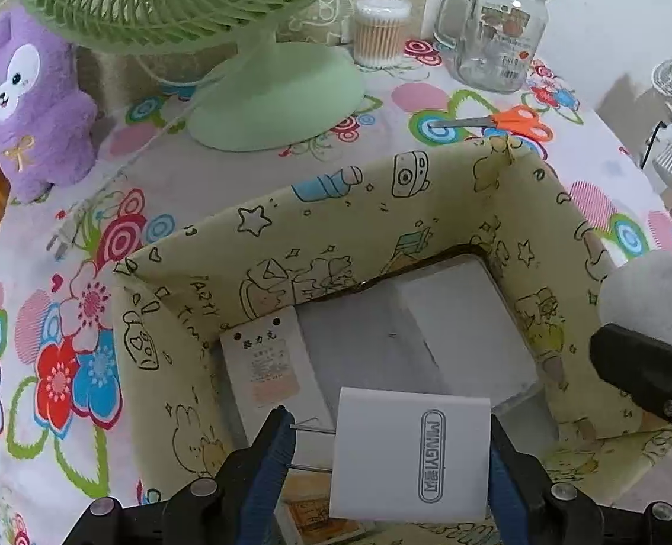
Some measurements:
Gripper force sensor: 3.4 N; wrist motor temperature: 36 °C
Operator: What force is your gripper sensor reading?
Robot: My gripper force sensor reads 3.4 N.
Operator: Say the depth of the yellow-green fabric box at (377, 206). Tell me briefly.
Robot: 6.1 inches, roughly.
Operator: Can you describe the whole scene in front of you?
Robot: My gripper is holding a white plug charger by its sides above an open, pale yellow fabric bin with cartoon drawings on it. The bin has a few flat, pale items inside and sits on a table with a colourful floral cloth. Around it are a green fan, a purple plush toy, orange-handled scissors, a tub of cotton swabs and a glass jar.
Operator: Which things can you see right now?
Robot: I can see a plug charger, a fabric bin with flat items in it, a fan, a plush toy, scissors, cotton swabs, a glass jar and a floral tablecloth.
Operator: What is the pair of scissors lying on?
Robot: The floral tablecloth.
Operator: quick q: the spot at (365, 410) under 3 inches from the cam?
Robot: No
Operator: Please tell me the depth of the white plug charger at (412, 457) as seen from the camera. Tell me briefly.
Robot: 3.5 inches, roughly.
